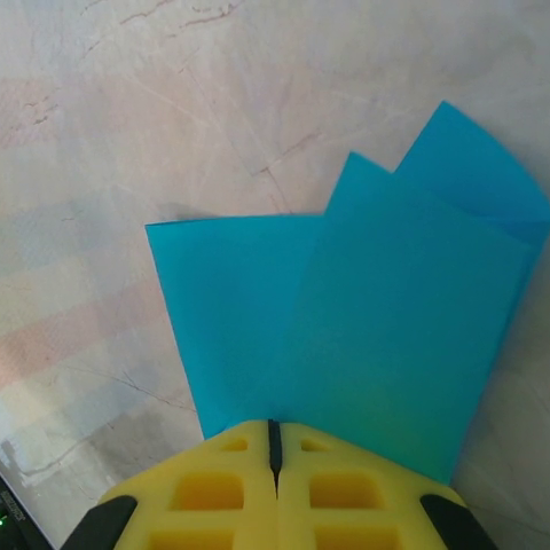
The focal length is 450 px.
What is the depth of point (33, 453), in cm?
28.5
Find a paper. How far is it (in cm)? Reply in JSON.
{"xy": [353, 321], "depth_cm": 6.7}
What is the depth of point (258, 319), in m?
0.082
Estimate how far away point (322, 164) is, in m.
0.064
